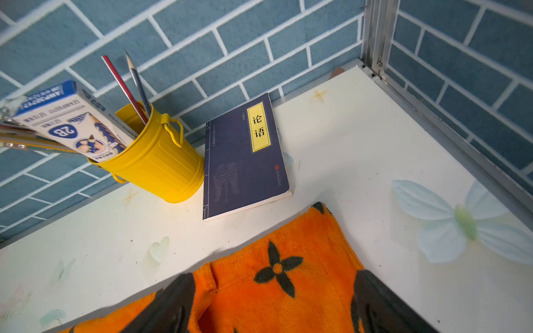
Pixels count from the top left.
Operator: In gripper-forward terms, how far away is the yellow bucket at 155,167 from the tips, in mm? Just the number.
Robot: 156
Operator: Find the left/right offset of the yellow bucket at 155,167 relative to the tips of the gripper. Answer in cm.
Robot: left: 14.9
